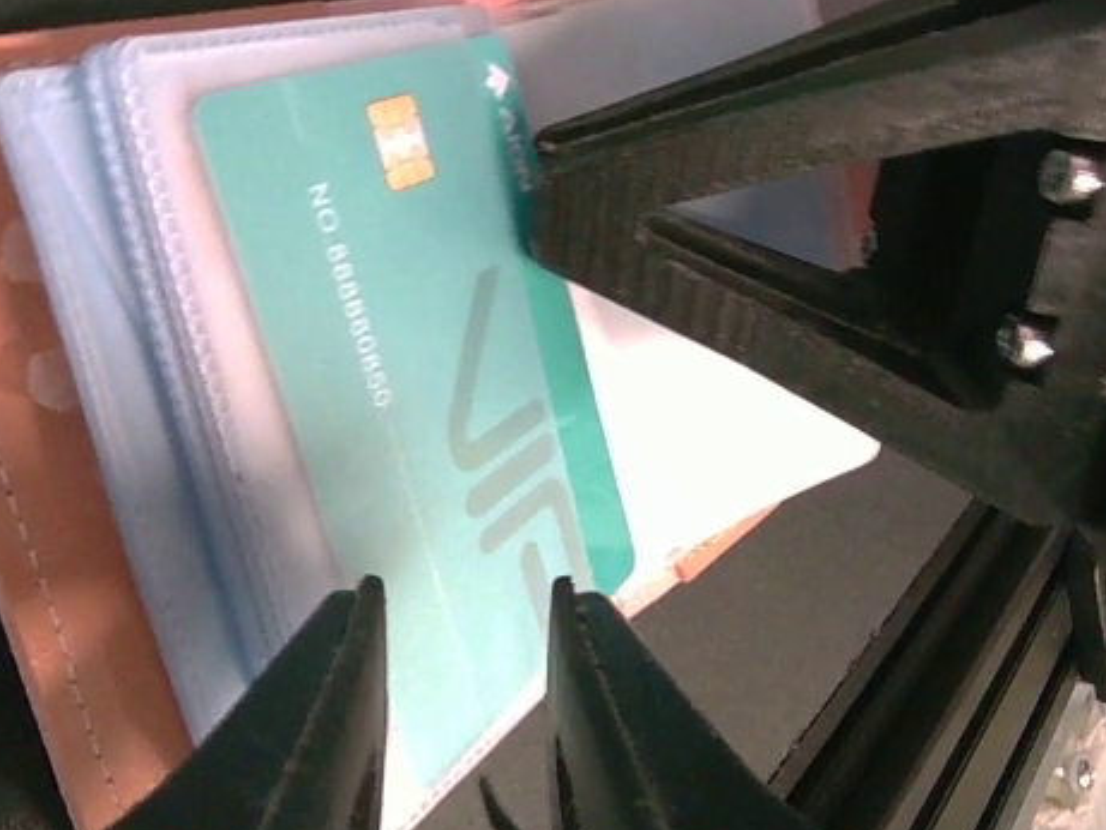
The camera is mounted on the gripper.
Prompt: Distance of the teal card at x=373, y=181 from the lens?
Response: about 11.2 centimetres

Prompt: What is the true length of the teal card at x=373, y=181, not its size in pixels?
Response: about 8.6 centimetres

